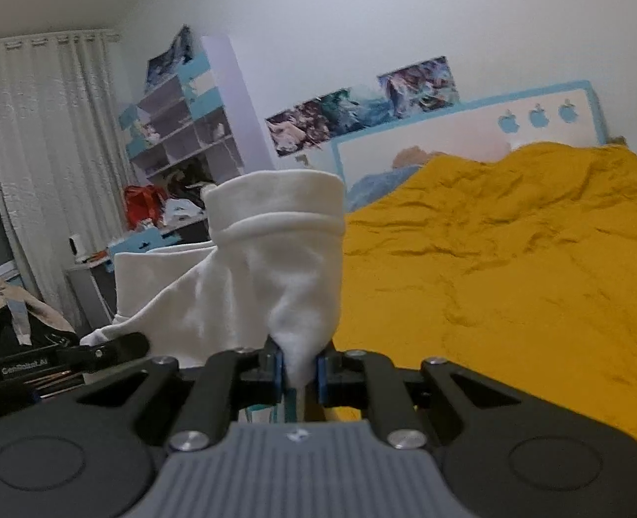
How far is the curtain at (42, 151) from me, looking through this camera? Answer in a sentence.
The curtain at (42, 151) sits 217 centimeters from the camera.
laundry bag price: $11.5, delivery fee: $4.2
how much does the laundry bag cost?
$11.5
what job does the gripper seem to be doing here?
it seems to be picking up or handling a white cloth item, maybe to fold or tidy it.
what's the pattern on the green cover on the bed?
the cover on the bed is actually a plain mustard yellow, not green, and it has no pattern.
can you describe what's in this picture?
a black gripper is holding up a piece of white fabric in a bedroom with a bed, a cluttered desk with shelves, a pale curtain and some posters on the wall.
